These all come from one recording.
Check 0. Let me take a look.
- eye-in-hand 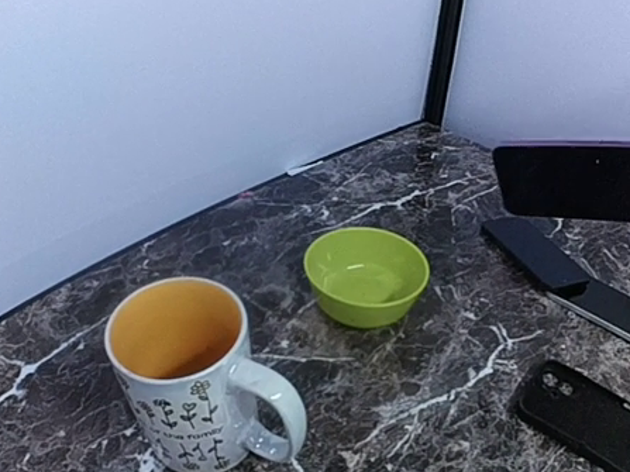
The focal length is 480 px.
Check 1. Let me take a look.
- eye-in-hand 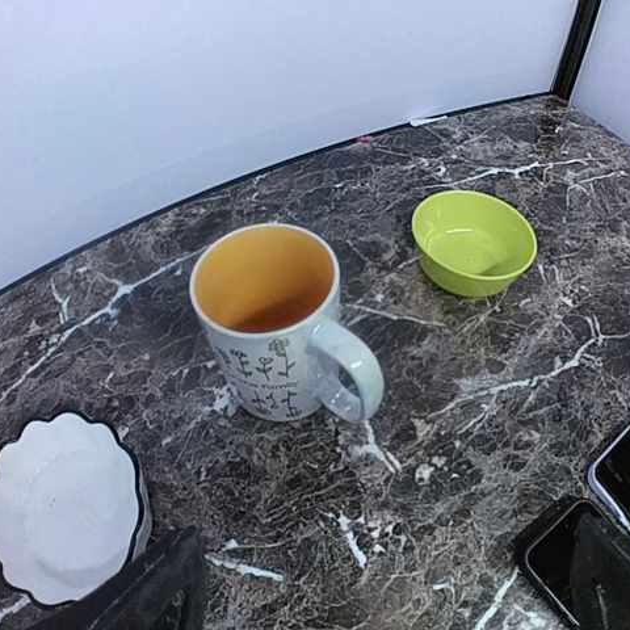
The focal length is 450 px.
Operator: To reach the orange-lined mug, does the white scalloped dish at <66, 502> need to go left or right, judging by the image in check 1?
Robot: right
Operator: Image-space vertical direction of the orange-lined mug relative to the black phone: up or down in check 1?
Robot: up
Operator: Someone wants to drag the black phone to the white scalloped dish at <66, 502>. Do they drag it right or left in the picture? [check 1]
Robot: left
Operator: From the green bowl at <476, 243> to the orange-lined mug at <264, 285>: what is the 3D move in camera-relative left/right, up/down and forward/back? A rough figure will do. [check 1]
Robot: left 17 cm, down 5 cm, back 13 cm
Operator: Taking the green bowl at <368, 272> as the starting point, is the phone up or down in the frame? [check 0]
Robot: down
